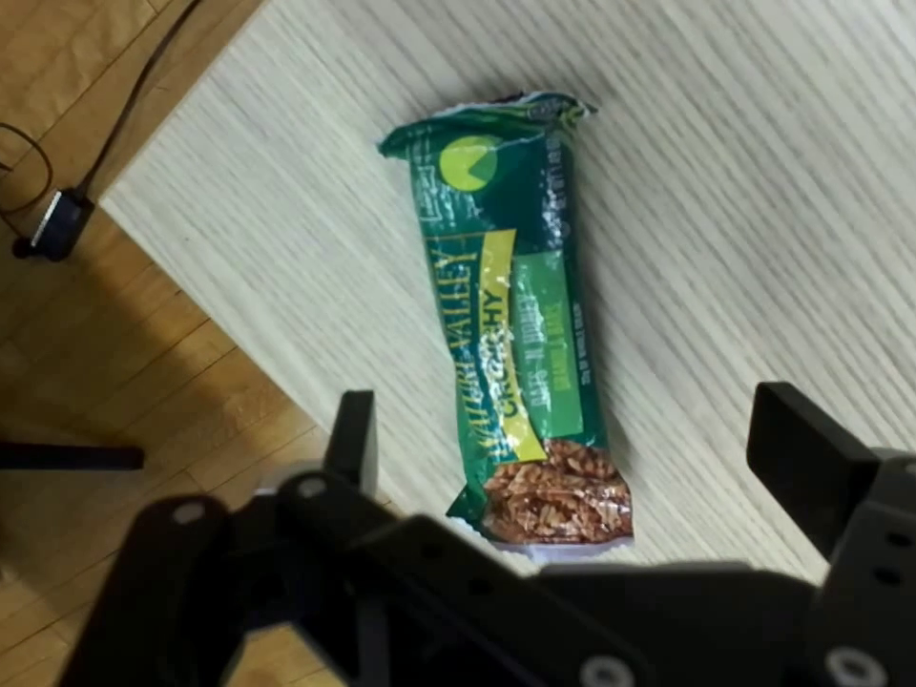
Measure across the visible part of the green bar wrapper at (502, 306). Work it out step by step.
True size ~ 13.0 cm
Endpoints: (483, 103), (526, 544)
Apparent size = sqrt((526 - 483)**2 + (544 - 103)**2) = 443 px
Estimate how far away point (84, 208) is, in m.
1.07
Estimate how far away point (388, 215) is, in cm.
20.4
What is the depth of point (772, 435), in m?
0.15
